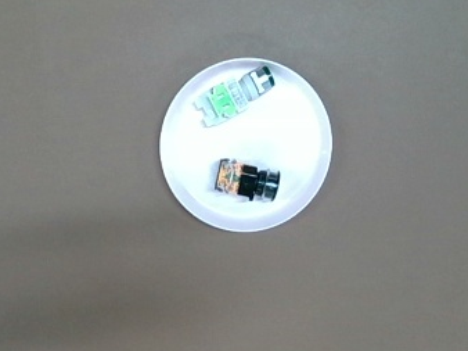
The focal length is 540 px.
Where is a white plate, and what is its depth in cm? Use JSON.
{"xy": [283, 135], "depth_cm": 58.6}
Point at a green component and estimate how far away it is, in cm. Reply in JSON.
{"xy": [223, 104], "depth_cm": 55.4}
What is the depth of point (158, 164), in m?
0.597
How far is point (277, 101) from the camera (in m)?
0.577
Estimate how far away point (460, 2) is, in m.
0.555
